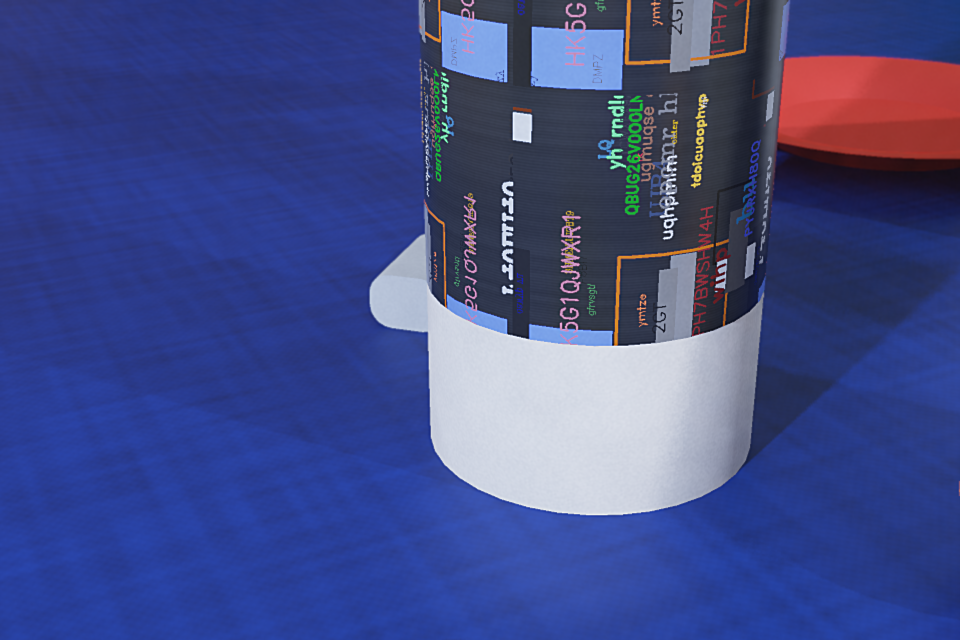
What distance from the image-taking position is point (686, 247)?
25.8cm

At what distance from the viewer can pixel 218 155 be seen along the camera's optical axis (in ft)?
1.70

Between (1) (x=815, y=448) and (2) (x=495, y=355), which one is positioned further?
(1) (x=815, y=448)

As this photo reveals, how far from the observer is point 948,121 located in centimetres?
53.9

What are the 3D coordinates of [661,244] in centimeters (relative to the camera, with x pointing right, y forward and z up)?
(3.5, 25.6, 1.5)

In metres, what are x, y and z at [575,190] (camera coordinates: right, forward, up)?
(0.018, 0.251, 0.025)

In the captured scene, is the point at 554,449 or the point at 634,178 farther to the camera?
the point at 554,449

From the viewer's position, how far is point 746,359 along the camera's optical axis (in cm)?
28.4

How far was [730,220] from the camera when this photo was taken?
0.859ft

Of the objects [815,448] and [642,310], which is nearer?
[642,310]

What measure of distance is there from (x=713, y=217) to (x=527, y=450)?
0.206 ft

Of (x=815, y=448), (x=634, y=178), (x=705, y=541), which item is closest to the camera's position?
(x=634, y=178)

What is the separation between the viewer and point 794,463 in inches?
11.77

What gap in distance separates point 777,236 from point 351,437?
0.18 meters

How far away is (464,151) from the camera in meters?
0.26

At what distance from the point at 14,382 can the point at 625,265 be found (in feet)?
0.57

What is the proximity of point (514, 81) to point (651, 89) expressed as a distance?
2.6cm

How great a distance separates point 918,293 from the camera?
38.7 centimetres

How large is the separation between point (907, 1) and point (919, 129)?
0.975ft

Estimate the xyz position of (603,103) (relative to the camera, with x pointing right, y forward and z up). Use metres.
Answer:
(0.023, 0.243, 0.040)

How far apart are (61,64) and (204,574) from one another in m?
0.46

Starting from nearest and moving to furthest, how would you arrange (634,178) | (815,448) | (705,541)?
(634,178) → (705,541) → (815,448)

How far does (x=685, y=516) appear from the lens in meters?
0.28
